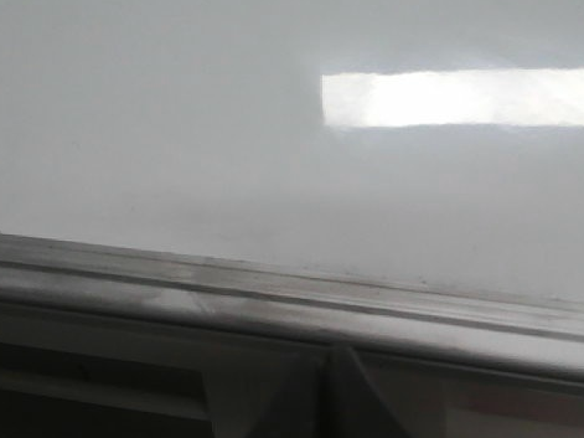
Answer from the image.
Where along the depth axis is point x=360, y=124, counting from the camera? 0.199 meters
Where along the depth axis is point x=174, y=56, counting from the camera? 0.216 meters
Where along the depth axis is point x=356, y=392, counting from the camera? 0.093 meters
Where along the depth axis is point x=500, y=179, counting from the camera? 0.187 meters
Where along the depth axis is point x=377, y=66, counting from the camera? 0.203 meters
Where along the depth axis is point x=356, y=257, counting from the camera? 0.188 meters
